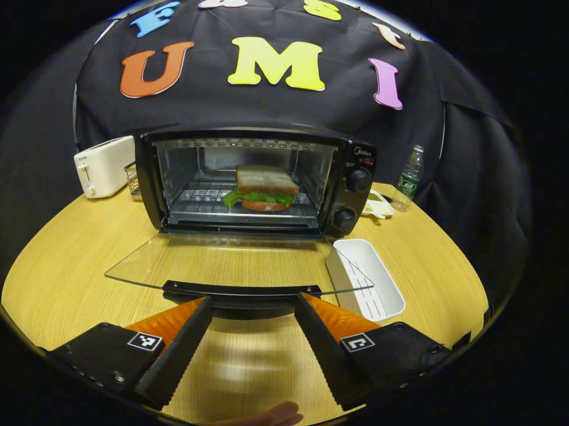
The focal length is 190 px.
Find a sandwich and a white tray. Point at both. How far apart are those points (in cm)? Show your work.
Sandwich: at (266, 190), depth ≈ 28.9 cm
White tray: at (358, 270), depth ≈ 24.3 cm
Offset in the image plane ≈ 19.3 cm
Depth offset = 28.9 − 24.3 = 4.6 cm
Straight-line distance = √(offset in the image plane² + depth offset²) = √(19.3² + 4.6²) = 19.8 cm
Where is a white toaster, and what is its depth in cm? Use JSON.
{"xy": [102, 161], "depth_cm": 34.0}
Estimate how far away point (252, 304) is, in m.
0.140
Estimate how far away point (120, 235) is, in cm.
28.7
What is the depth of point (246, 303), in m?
0.140
